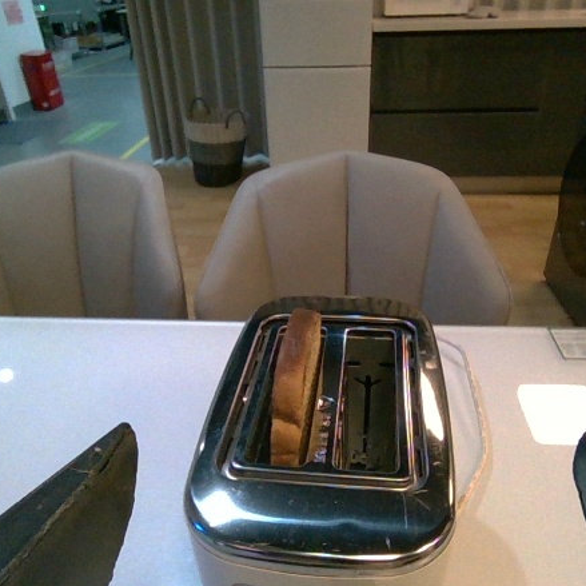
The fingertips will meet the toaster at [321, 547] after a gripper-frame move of 0.1 inches left, 5.9 inches down and 3.6 inches forward.
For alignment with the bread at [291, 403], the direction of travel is left.
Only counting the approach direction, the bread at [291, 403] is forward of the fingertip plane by 6.6 inches.
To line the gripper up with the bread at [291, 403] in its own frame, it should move 0.8 inches left and 4.8 inches down.
